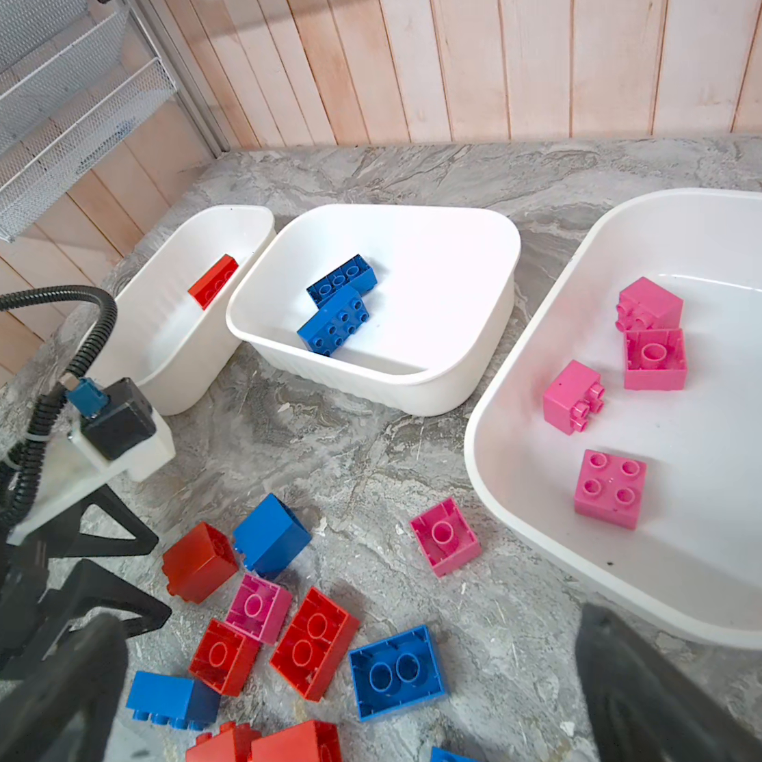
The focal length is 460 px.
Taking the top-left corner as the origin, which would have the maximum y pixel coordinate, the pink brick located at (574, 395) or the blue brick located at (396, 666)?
the blue brick
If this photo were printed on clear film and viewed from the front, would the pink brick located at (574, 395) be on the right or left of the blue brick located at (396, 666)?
right
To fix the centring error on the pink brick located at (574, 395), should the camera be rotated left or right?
right
